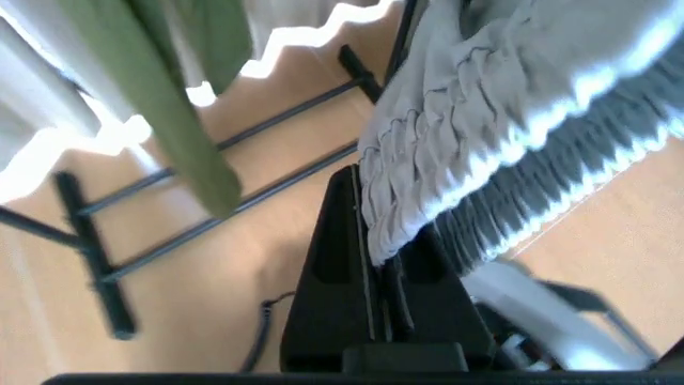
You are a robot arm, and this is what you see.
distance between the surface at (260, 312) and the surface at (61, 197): 46.4 centimeters
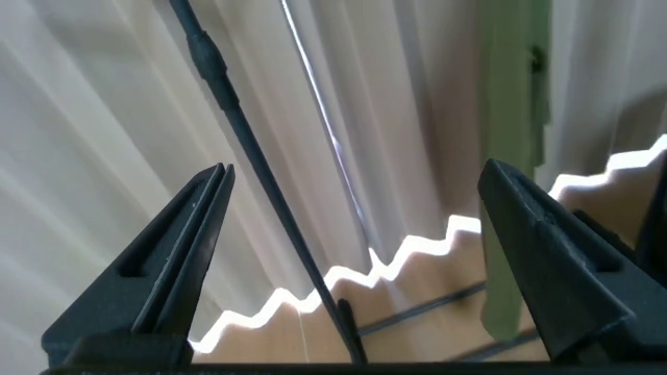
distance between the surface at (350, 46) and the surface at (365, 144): 20.0 centimeters
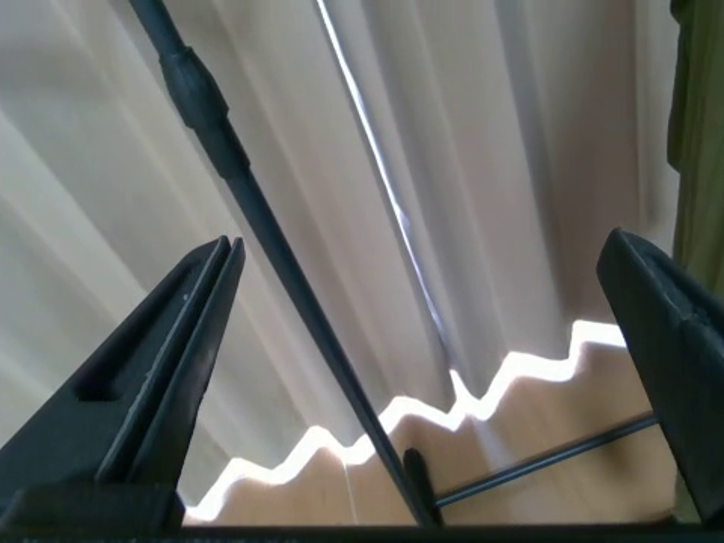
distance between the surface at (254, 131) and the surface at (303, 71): 8.7 centimeters
